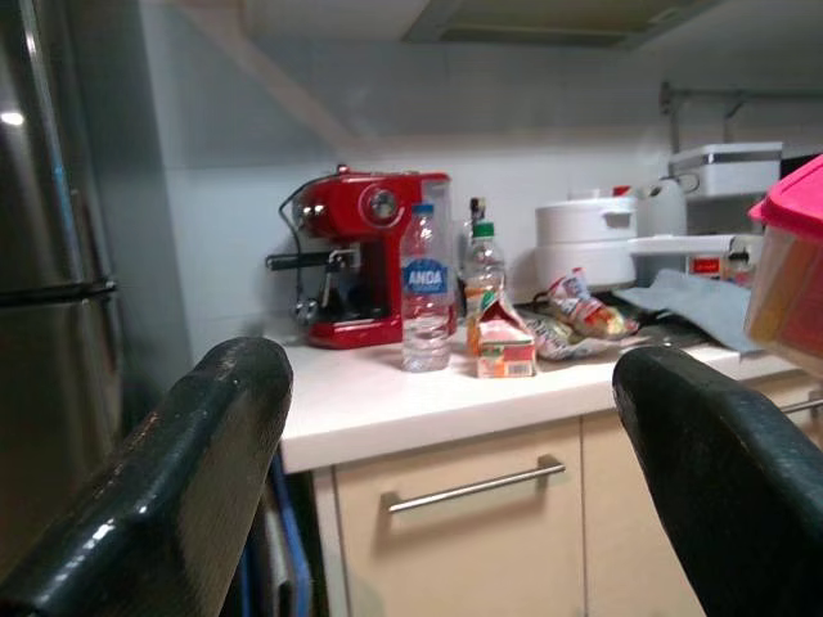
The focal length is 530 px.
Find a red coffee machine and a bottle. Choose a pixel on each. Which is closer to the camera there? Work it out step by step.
Red coffee machine: pixel (365, 259), depth ≈ 91.4 cm
Bottle: pixel (425, 306), depth ≈ 65.2 cm
Comparison: 65.2 < 91.4
Answer: bottle
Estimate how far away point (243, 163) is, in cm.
93.3
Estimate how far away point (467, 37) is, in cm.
101.6
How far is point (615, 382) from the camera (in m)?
0.105
